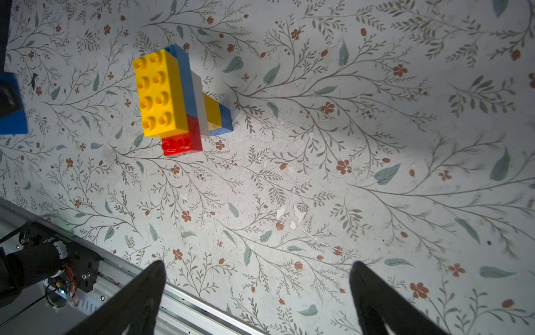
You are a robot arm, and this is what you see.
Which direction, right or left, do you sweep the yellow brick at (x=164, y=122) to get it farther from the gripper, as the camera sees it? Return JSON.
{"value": "left"}

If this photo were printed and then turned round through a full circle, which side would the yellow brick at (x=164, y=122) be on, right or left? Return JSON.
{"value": "left"}

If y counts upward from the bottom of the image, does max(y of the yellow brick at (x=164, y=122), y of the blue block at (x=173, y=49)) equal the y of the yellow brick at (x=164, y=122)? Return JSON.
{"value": "no"}

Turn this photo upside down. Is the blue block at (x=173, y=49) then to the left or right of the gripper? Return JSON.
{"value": "right"}

